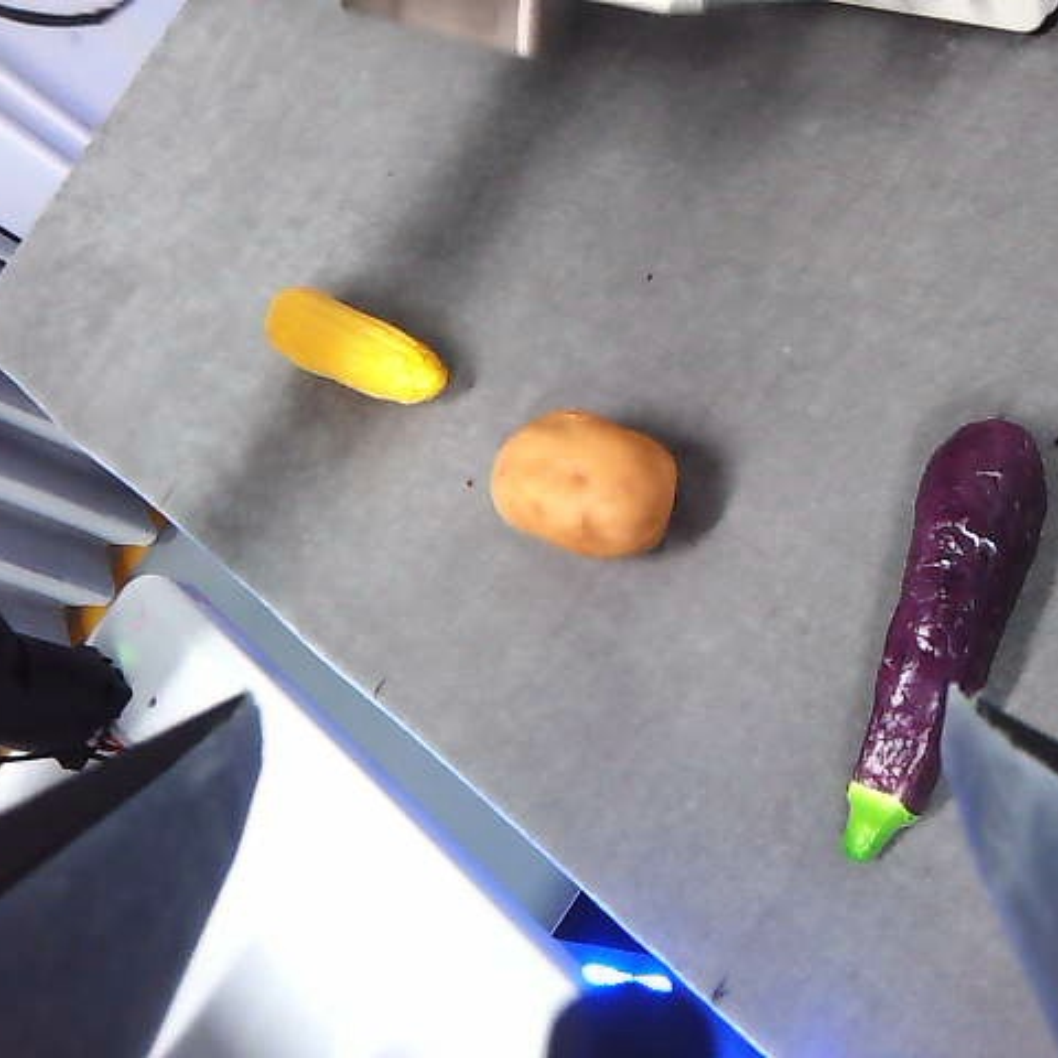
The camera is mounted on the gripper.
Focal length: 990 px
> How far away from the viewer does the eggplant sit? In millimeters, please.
about 351 millimetres
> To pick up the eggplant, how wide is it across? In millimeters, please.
about 37 millimetres
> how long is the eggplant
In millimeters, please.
about 152 millimetres
